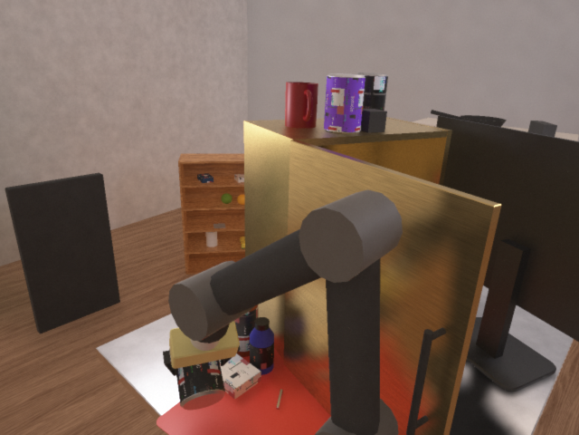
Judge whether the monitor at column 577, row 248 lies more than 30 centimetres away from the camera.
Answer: Yep
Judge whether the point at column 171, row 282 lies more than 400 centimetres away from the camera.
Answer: Nope
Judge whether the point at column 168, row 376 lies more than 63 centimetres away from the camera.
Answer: Yep
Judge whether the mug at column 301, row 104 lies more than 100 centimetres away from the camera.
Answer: Nope
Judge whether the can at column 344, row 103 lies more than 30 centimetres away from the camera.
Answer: Yep
